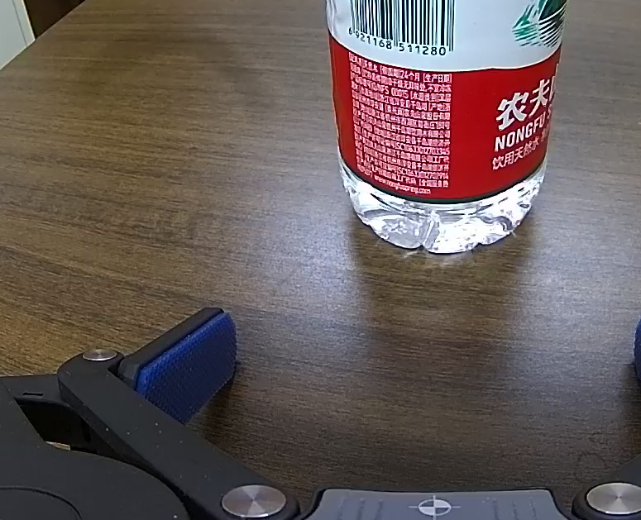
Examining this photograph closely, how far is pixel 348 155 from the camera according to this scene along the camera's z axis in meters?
0.17

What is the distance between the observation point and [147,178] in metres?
0.22

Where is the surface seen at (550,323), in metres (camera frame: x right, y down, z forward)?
(0.060, 0.018, 0.155)

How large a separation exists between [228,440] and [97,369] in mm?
53

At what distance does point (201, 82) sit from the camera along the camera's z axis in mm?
262

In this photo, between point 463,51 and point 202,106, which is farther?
point 202,106

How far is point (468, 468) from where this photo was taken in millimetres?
131

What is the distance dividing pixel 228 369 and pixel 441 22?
92 mm

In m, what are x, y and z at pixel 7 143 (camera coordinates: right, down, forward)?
(-0.143, -0.046, 0.249)

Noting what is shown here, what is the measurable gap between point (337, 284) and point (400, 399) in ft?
0.13

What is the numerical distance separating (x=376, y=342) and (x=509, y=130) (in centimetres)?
6.3

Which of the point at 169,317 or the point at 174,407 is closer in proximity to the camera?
the point at 174,407

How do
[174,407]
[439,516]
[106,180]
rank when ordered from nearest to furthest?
[439,516] → [174,407] → [106,180]

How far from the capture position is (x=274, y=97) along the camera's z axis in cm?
24.6

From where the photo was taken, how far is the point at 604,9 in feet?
0.91

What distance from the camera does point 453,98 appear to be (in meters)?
0.13

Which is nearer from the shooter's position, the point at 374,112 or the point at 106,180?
the point at 374,112

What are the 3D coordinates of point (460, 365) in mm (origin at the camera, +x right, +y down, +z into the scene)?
(34, 27, 150)

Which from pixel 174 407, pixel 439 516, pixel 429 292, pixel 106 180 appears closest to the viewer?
pixel 439 516

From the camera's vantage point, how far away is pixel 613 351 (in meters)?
0.14

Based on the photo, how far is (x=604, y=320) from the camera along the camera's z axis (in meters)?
0.15

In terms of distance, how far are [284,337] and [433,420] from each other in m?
0.04

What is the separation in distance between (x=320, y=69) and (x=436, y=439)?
6.88 inches
